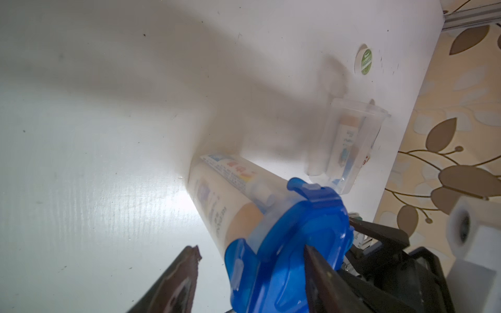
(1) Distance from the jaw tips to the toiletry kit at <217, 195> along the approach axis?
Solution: 4.9 centimeters
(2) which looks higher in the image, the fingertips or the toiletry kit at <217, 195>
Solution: The toiletry kit at <217, 195>
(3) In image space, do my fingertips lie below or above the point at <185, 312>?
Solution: Above
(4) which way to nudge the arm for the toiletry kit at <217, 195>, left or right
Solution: Left
